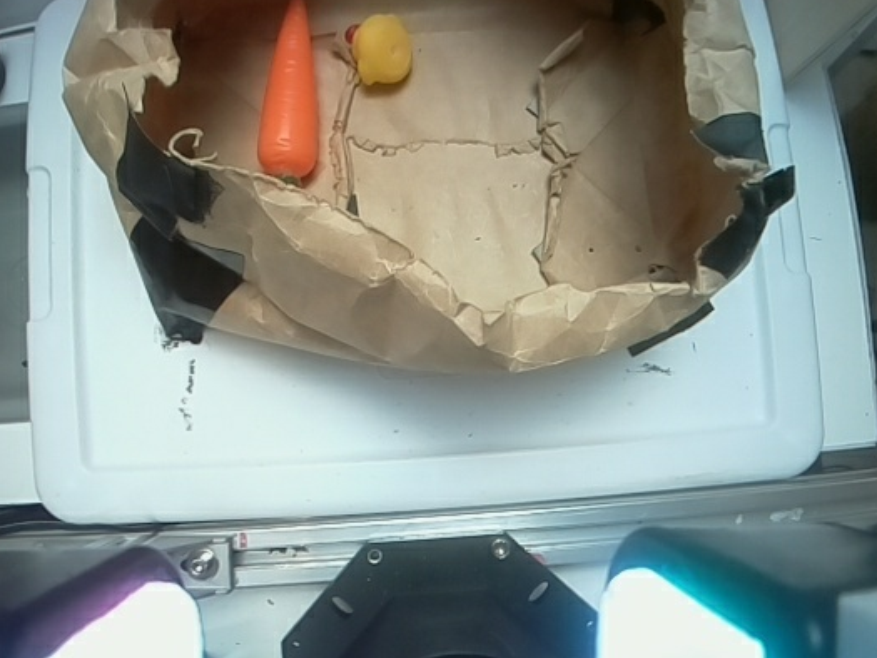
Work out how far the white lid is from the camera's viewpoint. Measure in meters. 0.281m
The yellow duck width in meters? 0.031m
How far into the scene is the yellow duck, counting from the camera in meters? 0.268m
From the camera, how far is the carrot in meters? 0.262m
